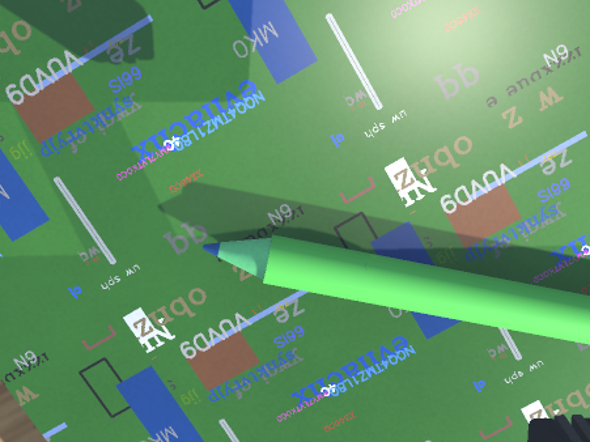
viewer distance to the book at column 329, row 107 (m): 0.133
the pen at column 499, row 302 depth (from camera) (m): 0.134
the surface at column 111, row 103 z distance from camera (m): 0.132
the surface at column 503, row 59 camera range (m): 0.131
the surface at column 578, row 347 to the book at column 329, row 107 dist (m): 0.069
